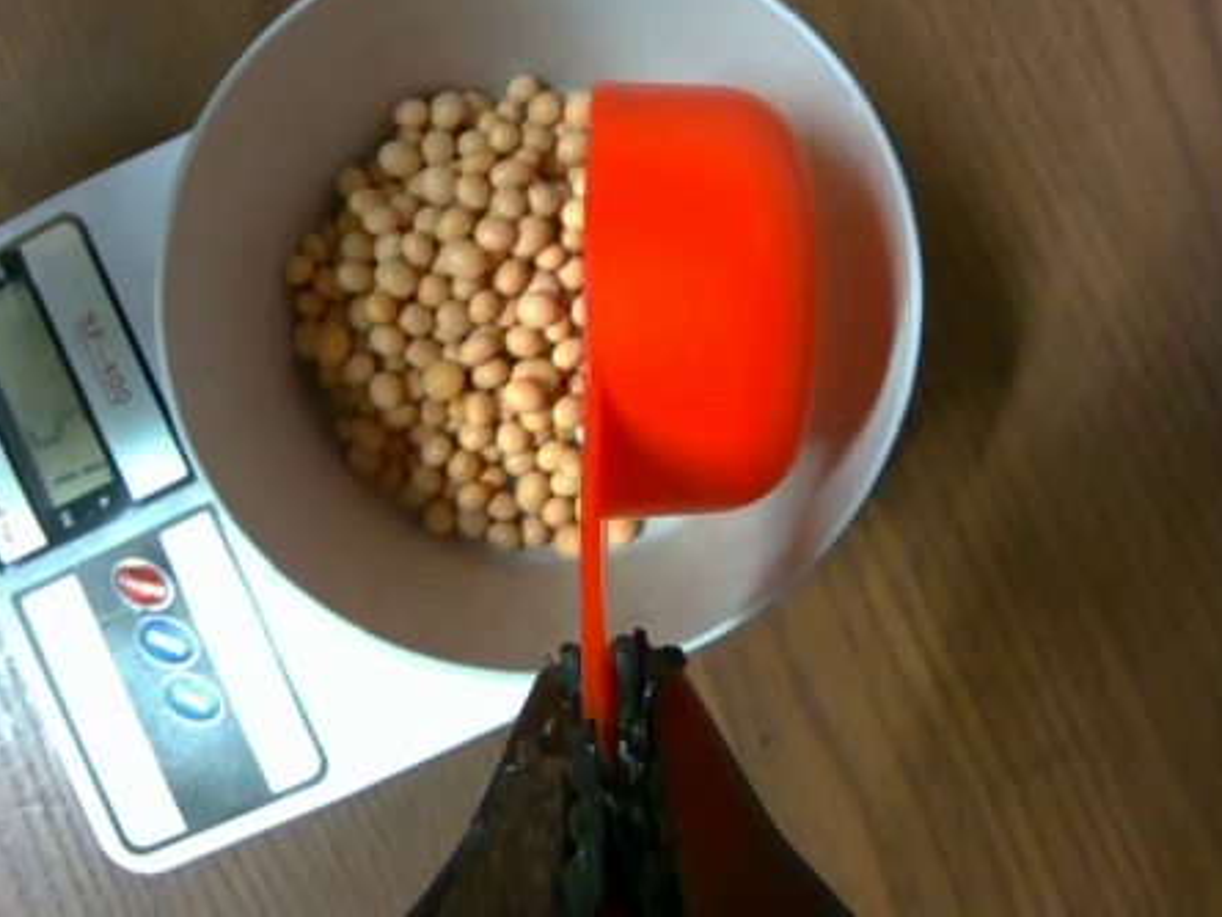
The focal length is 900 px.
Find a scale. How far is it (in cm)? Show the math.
Position in the image: (229, 709)
Endpoints: (48, 201), (334, 800)
Size in the image = √((334 − 48)² + (800 − 201)²) = 664 px
True size ≈ 15.1 cm
Distance = focal length × true size ÷ size in the image = 900 × 15.1 ÷ 664 = 20.5 cm
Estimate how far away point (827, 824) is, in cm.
22.1
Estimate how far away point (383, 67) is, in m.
0.156
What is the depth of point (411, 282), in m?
0.165
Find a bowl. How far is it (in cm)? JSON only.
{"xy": [579, 6], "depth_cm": 15.3}
